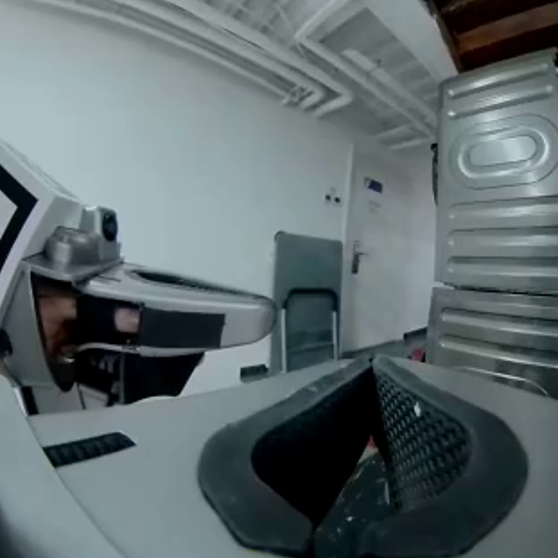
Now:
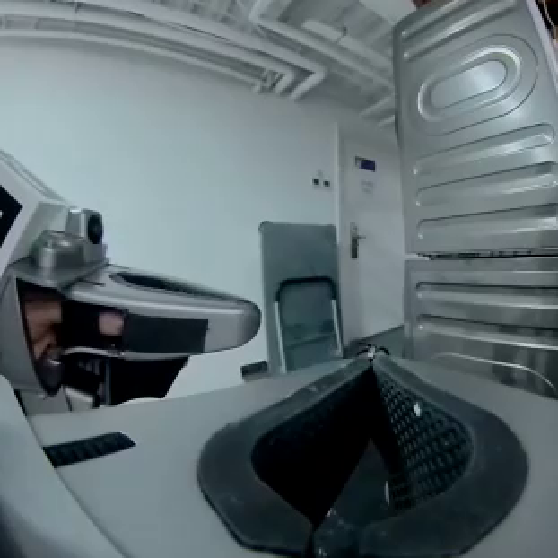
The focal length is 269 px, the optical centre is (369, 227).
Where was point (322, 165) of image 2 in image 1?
[335, 183]
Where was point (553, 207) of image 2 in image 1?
out of view
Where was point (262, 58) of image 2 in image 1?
[296, 74]
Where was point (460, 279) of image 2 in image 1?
[479, 307]
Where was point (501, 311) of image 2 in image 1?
[509, 335]
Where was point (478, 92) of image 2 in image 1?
[510, 160]
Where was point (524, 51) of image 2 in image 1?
[552, 133]
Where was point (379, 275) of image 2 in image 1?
[374, 291]
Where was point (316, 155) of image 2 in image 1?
[330, 172]
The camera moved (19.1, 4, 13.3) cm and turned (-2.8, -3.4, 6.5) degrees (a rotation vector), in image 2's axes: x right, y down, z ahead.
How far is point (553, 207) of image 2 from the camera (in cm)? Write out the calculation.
Match in image 1: out of view, so can't triangulate
Depth by eye ≈ 51.3 cm
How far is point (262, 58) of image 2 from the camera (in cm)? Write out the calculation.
Match in image 1: (296, 74)
Lens distortion: too large to triangulate
Depth by eye ≈ 167.2 cm
